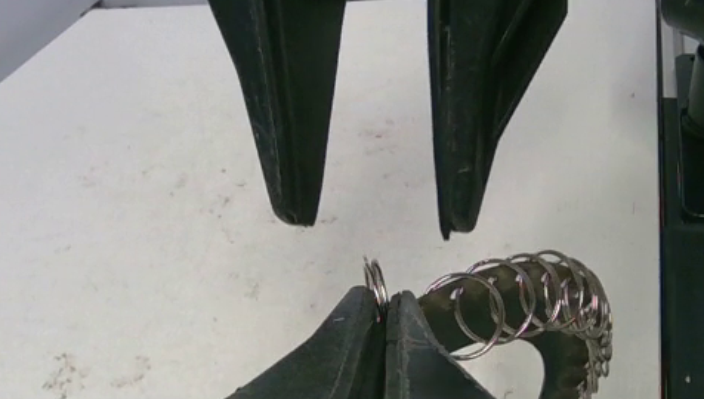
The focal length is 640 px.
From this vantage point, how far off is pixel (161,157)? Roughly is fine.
23 in
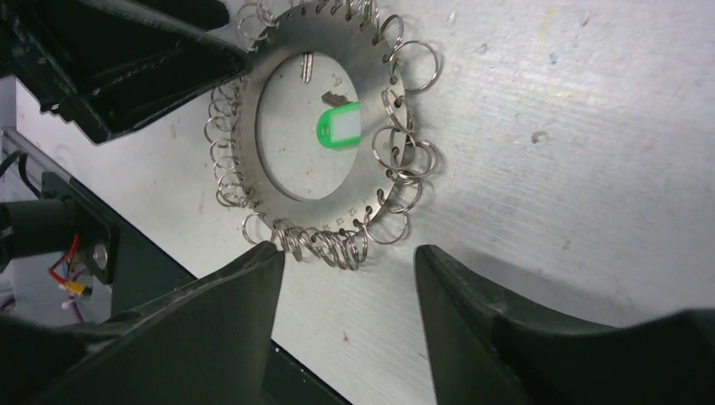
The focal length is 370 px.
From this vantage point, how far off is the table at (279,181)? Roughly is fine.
9 in
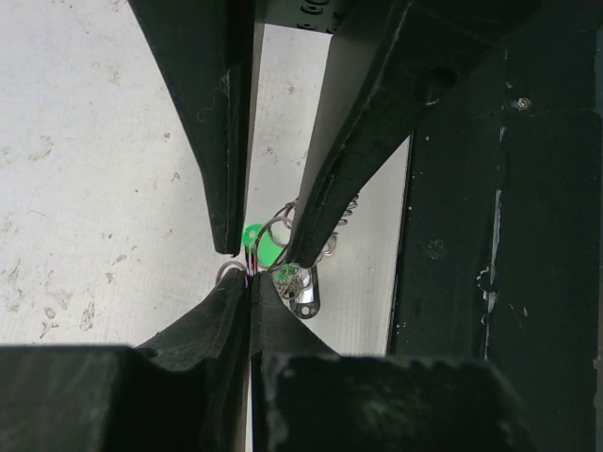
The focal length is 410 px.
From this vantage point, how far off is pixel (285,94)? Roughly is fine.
13 in
